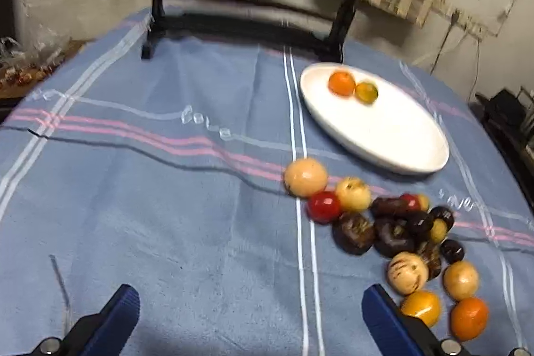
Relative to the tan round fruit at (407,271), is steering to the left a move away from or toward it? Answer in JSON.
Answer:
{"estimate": "away from"}
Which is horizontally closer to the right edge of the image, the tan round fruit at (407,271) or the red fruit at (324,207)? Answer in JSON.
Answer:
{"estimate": "the tan round fruit"}
